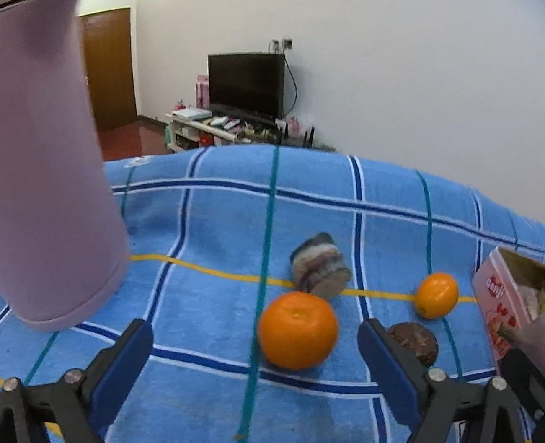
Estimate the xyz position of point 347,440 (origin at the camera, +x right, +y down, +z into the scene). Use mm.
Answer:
(45, 118, 98)

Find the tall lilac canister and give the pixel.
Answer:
(24, 164)

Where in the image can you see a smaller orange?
(436,295)

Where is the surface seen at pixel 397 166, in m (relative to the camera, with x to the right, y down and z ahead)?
(0.136, -0.063, 0.252)

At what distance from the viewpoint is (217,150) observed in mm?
256

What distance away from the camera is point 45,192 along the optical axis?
104 mm

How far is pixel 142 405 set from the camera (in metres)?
0.102

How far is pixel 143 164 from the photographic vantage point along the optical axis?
0.251 meters

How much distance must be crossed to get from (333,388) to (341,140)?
1.498m

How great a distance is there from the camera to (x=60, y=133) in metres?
0.105

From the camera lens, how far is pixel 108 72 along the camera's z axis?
2860mm

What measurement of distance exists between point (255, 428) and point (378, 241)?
181mm

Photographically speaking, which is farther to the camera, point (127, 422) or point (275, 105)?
point (275, 105)

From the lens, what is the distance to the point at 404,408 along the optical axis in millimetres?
59

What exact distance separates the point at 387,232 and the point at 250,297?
137mm

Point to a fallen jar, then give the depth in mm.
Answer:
(321, 267), 167 mm

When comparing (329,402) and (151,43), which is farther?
(151,43)

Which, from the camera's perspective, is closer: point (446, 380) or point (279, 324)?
point (446, 380)

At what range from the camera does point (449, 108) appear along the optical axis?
0.926 meters

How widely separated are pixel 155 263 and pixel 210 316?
0.071 metres
